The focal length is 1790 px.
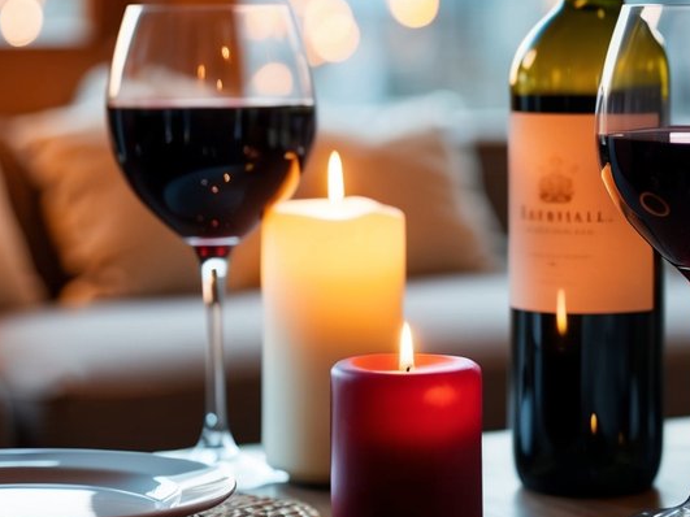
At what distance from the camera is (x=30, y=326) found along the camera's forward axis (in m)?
2.68

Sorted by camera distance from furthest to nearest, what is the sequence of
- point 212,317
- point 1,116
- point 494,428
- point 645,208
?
1. point 1,116
2. point 494,428
3. point 212,317
4. point 645,208

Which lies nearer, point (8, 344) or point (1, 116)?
point (8, 344)

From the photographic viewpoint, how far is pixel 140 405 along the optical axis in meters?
2.37

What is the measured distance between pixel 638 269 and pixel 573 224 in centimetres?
5

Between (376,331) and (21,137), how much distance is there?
208 cm

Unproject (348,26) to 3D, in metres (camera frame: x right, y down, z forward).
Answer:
(0.01, -0.49, 3.80)

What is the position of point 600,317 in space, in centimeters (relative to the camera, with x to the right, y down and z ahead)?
(15, 4, 107)

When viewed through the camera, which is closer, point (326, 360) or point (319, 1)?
point (326, 360)

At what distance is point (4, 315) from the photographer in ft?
9.38

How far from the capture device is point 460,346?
2.55 m

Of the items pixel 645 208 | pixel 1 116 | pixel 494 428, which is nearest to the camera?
pixel 645 208

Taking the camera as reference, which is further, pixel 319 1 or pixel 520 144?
pixel 319 1

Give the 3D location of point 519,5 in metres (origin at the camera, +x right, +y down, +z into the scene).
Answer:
(0.39, -0.56, 3.96)

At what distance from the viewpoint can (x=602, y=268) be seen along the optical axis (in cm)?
107

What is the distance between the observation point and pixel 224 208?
1164 mm

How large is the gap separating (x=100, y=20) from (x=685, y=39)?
275 centimetres

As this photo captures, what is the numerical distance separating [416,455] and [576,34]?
0.30 m

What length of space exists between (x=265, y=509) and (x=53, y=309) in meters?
1.91

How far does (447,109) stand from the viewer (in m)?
3.83

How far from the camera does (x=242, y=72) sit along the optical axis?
115 cm

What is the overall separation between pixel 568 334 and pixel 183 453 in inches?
10.6

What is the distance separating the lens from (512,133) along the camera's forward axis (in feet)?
3.55
